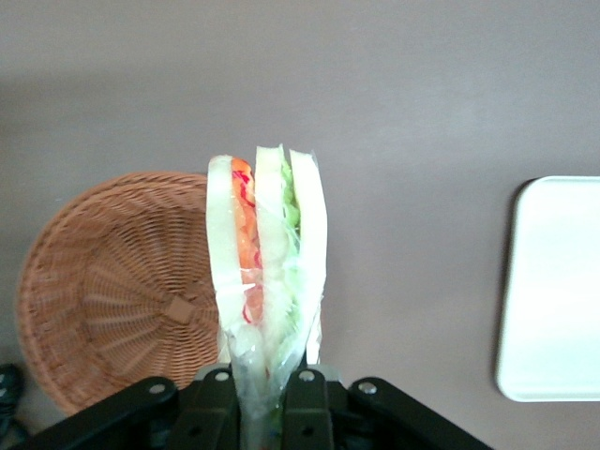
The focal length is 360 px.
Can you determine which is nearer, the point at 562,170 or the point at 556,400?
the point at 562,170

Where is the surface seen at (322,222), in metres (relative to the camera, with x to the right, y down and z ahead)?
(0.008, -0.003, 0.148)

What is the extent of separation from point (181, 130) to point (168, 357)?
0.808ft

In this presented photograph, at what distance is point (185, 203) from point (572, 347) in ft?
1.542

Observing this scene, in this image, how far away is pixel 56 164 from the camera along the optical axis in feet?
1.232

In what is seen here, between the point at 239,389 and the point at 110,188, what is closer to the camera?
the point at 239,389

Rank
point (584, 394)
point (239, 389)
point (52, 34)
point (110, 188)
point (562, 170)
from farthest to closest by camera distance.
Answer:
point (584, 394) > point (562, 170) > point (52, 34) > point (110, 188) > point (239, 389)

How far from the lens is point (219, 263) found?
135mm

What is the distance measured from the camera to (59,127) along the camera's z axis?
0.370 m

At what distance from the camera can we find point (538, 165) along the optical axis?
0.392 m

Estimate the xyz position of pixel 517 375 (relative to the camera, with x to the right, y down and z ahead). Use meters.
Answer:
(0.255, 0.173, 0.430)

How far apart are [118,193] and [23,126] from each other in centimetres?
14.2

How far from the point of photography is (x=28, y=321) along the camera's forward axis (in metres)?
0.347

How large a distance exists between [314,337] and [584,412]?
0.502 meters

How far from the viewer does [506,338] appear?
0.420 metres

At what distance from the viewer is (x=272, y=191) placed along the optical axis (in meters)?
0.150

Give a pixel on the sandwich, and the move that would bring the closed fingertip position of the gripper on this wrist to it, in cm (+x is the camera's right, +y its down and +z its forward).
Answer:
(266, 272), offset (-0.1, -3.7, -3.2)

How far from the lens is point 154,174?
32.6 centimetres
